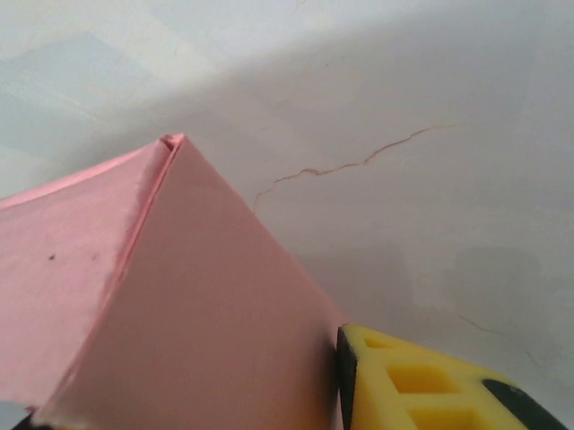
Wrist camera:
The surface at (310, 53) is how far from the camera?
Approx. 6.1 inches
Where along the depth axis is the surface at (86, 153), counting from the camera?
Approx. 8.7 inches
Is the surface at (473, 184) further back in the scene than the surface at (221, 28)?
No
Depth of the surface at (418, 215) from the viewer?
Approx. 4.8 inches
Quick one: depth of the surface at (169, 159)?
Approx. 2.4 inches
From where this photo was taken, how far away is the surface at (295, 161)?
Approx. 5.9 inches
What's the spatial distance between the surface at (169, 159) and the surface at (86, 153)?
Approx. 7.7 inches
